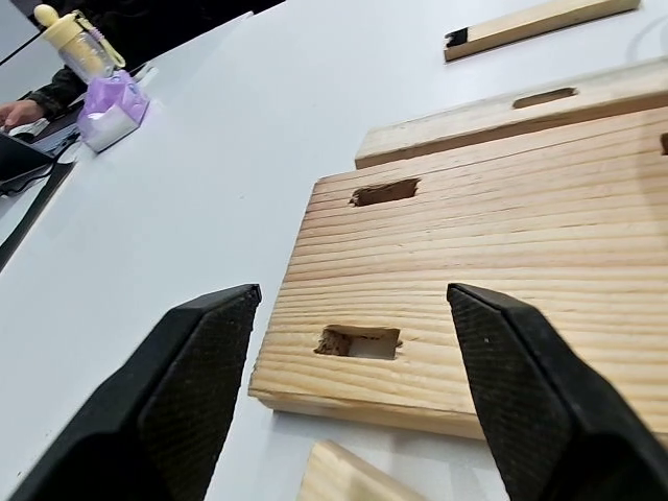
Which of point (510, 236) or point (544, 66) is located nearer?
point (510, 236)

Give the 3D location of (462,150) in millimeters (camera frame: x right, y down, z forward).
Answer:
(67, -67, 178)

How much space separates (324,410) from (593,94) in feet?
0.696

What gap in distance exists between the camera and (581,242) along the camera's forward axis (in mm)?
126

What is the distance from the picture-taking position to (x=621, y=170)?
136 mm

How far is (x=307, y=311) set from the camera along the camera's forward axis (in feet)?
0.517

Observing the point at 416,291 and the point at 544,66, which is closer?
the point at 416,291

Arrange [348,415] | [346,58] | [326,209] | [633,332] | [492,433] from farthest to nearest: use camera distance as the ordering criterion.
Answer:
[346,58] > [326,209] > [348,415] > [633,332] > [492,433]

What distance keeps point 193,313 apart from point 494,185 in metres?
0.147

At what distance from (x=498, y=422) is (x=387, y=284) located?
85mm

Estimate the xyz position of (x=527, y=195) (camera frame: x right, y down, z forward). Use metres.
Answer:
(0.085, -0.035, 0.146)

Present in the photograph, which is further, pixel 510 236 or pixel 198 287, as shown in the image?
pixel 198 287

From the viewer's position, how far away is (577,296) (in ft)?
0.379

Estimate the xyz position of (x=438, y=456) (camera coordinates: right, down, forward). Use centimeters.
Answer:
(3.7, 7.3, 12.5)

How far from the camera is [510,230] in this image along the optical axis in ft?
0.460

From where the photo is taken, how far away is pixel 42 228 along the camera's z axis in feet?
1.507

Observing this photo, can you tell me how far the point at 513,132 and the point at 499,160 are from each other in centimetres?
3.2

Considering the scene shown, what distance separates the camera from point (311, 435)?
0.487 feet

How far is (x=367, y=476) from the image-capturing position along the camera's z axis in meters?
0.127

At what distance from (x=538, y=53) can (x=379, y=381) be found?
0.263m

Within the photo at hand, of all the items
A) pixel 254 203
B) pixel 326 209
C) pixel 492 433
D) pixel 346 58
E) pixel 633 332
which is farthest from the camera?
pixel 346 58

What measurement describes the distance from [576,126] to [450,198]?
0.234 feet

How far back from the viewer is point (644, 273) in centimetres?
11.1
